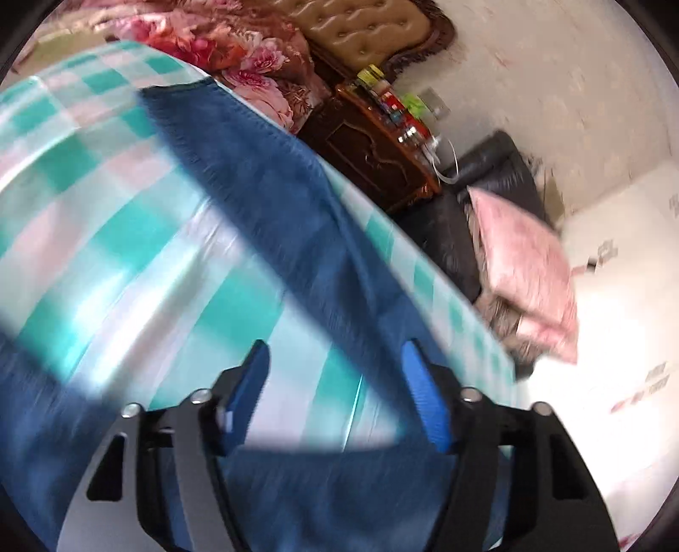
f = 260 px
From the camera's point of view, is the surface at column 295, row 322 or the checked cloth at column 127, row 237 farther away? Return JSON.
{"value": "surface at column 295, row 322"}
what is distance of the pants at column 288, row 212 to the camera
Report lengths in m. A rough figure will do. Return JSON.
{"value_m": 0.30}
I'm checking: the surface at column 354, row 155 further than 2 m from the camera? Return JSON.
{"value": false}
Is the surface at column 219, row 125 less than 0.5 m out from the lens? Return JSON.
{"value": true}
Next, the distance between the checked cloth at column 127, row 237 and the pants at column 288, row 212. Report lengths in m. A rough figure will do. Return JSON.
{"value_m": 0.18}
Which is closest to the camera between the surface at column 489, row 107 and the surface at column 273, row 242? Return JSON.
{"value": "surface at column 273, row 242"}
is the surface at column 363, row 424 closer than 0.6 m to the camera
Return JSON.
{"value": true}
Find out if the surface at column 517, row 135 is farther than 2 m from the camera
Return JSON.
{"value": false}
